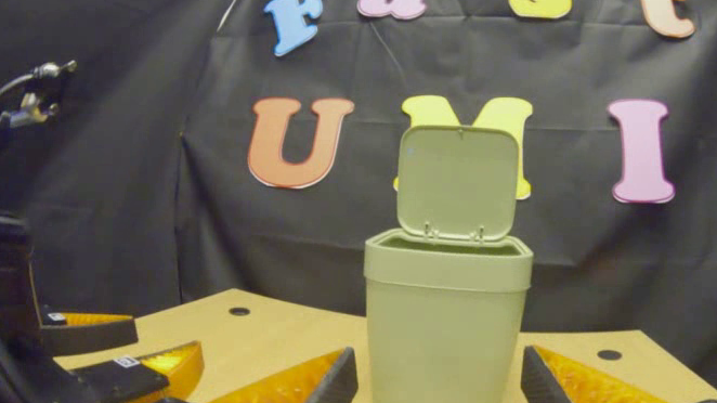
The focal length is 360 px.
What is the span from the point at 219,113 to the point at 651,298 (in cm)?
141.7

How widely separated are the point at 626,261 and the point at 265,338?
2.820ft

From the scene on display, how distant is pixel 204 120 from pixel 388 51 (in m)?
0.653

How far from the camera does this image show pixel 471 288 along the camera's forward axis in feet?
1.163

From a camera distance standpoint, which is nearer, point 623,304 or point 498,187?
point 498,187

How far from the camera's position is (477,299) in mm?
355

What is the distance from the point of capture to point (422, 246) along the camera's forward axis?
55.9 centimetres

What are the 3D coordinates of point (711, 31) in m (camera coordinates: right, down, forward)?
(0.935, -0.580, 0.453)

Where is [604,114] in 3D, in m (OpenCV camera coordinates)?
(0.603, -0.259, 0.679)

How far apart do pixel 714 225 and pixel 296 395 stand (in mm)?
963

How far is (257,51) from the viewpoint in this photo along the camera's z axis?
3.547 feet

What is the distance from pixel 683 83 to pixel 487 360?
90.1 centimetres

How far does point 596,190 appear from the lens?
0.682 m

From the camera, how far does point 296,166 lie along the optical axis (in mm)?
974

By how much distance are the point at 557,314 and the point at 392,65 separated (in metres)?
0.898

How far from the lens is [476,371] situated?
363 millimetres

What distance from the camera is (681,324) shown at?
53.3cm

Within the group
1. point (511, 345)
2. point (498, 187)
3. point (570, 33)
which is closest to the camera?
point (511, 345)

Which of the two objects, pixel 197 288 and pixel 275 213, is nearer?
pixel 275 213

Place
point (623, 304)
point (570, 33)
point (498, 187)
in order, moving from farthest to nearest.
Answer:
1. point (570, 33)
2. point (623, 304)
3. point (498, 187)

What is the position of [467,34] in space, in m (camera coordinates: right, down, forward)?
(0.288, -0.562, 0.867)

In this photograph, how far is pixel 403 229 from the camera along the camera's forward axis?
0.567 metres

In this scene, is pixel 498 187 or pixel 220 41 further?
pixel 220 41
